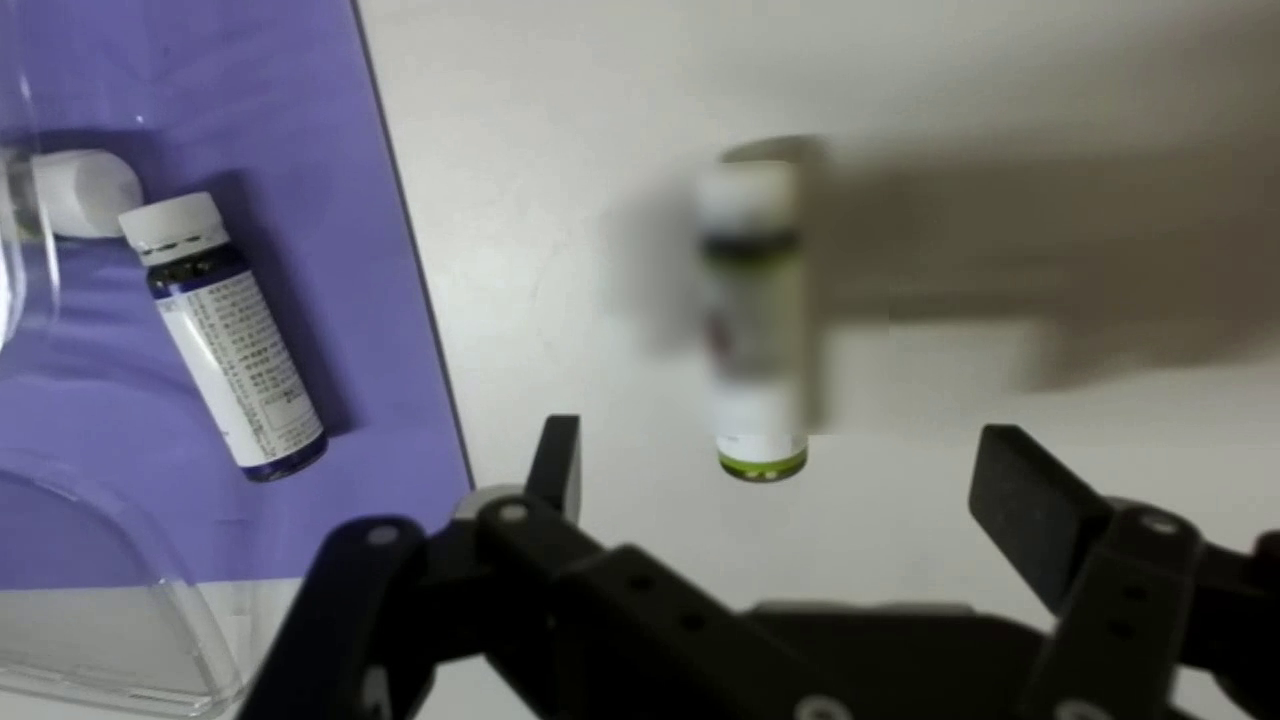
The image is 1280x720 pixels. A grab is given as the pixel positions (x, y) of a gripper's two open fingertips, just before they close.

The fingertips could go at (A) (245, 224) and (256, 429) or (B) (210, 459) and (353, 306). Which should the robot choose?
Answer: B

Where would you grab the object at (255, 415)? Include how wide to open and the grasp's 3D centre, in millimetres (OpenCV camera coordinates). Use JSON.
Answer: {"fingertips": [[160, 359], [347, 305]], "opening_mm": 63, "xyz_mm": [-111, -8, 207]}

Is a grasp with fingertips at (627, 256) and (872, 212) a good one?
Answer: Yes

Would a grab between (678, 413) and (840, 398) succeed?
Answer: Yes

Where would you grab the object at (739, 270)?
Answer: [[666, 325], [841, 312]]

